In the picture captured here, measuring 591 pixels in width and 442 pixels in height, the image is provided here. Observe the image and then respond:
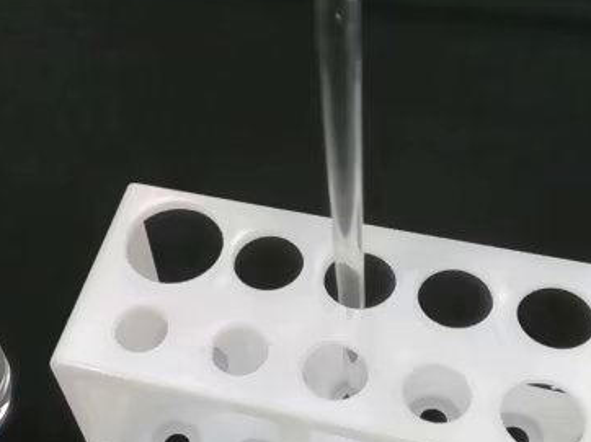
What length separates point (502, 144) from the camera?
45.0cm

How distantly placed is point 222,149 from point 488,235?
0.124 metres

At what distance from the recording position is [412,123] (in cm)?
45.9

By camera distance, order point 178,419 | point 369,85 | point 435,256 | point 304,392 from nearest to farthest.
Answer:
1. point 304,392
2. point 435,256
3. point 178,419
4. point 369,85

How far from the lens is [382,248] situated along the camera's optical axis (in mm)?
311

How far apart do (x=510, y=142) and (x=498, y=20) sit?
7.8cm

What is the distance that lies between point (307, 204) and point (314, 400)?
0.163 m

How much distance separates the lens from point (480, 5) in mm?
503

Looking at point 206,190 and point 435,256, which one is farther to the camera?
point 206,190

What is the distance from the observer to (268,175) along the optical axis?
44.3 centimetres

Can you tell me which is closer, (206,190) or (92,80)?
(206,190)

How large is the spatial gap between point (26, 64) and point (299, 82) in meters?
0.136

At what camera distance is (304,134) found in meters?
0.457

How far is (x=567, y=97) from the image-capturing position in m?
0.465

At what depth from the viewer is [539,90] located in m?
0.468

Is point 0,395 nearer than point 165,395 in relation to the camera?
No

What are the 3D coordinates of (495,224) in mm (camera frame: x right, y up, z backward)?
(83, -1, -424)

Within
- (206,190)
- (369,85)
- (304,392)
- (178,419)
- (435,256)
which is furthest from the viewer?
(369,85)

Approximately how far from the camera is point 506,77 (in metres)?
0.473

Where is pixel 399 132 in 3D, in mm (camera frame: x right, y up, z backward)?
(47, 40, -456)

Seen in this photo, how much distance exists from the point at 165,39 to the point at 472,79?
0.151 metres

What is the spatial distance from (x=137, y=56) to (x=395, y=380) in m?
0.266

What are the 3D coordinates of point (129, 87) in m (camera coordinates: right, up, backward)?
(-0.080, 0.065, -0.479)
